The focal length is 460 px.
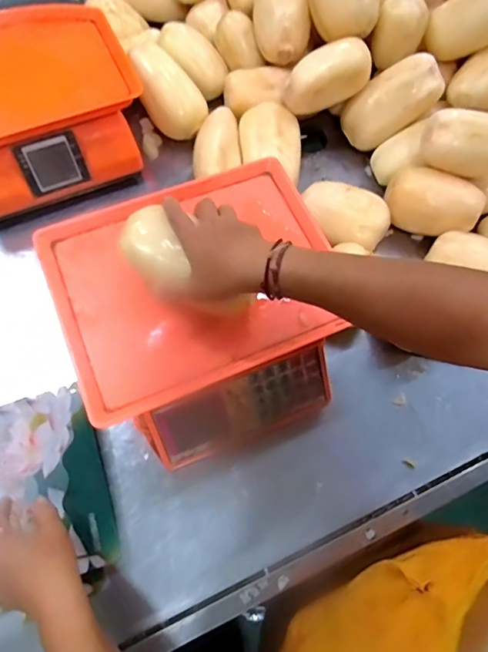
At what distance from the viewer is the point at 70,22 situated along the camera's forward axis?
0.631m

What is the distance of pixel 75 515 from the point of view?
0.487 m

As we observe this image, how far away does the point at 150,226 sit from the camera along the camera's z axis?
443mm

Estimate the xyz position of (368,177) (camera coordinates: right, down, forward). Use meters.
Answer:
(0.189, -0.226, 0.701)

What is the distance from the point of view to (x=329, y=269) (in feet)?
1.141

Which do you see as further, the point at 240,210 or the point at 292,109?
the point at 292,109

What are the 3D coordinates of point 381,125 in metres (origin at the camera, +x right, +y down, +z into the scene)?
(0.200, -0.292, 0.669)

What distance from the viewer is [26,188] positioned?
0.613 metres

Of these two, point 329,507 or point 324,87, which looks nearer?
point 329,507

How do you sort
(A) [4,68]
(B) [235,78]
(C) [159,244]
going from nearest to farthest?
(C) [159,244]
(A) [4,68]
(B) [235,78]

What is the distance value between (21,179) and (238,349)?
1.265 feet

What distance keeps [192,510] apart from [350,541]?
6.83 inches

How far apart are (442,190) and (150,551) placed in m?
0.559

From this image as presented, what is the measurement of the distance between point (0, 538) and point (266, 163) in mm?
471

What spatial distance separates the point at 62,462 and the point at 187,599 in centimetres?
19.4

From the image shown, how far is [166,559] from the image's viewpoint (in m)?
0.486

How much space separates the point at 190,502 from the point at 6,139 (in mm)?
497

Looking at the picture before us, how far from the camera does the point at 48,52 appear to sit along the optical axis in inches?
24.26

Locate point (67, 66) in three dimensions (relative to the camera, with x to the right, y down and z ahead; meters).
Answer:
(-0.235, -0.345, 0.613)

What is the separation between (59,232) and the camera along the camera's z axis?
0.509 m

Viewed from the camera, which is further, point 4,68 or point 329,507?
point 4,68

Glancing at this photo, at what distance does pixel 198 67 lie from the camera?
0.689m

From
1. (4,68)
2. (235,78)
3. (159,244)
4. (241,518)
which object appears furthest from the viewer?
(235,78)
